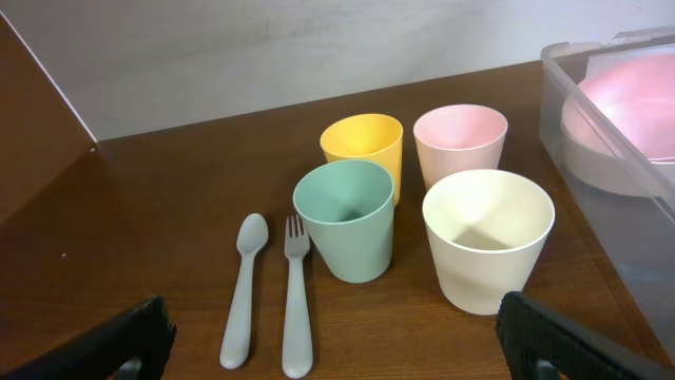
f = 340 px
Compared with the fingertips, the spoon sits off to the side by 9 centimeters left.
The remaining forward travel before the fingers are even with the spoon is 23 centimeters.
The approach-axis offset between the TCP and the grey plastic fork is 10 centimeters.
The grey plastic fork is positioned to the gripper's left.
